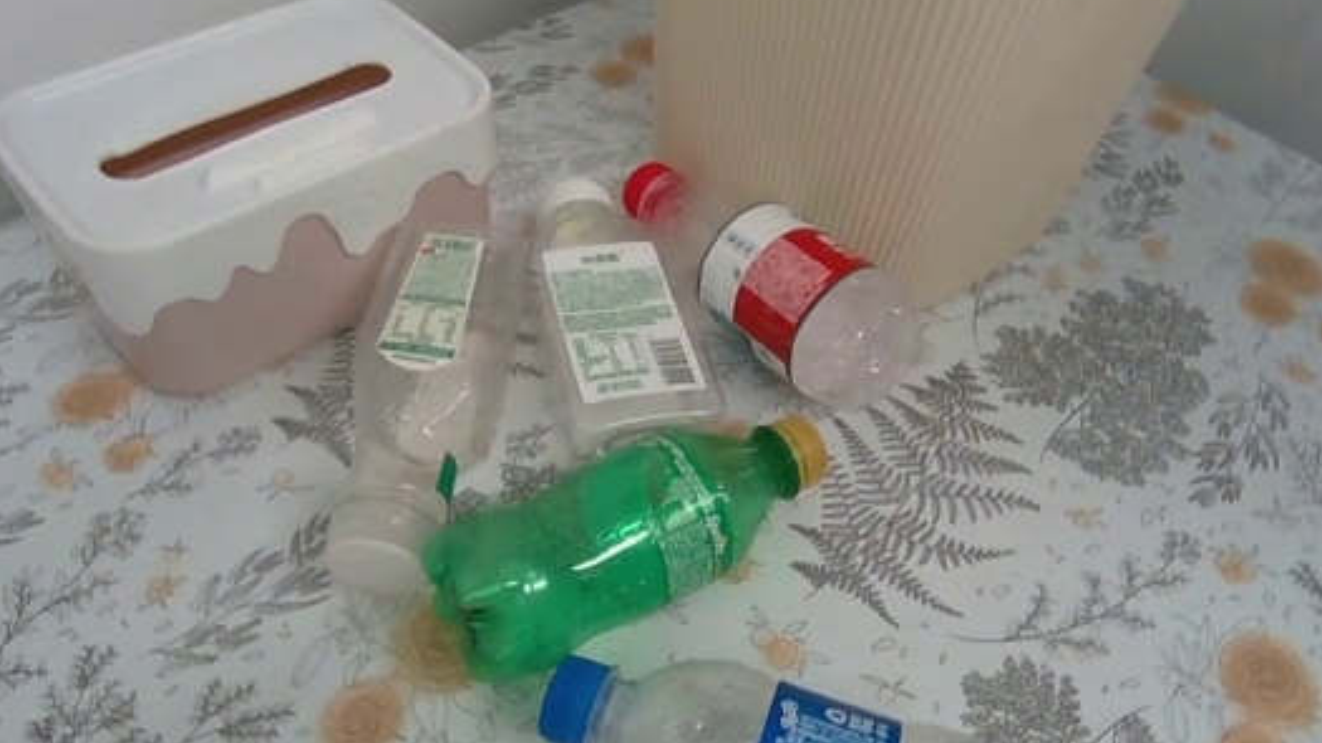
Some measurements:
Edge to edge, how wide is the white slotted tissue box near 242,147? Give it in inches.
7.6in
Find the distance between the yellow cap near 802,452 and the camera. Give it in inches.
15.3in
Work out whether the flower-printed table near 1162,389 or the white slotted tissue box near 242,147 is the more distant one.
the flower-printed table
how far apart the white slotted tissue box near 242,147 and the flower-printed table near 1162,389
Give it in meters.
0.442m
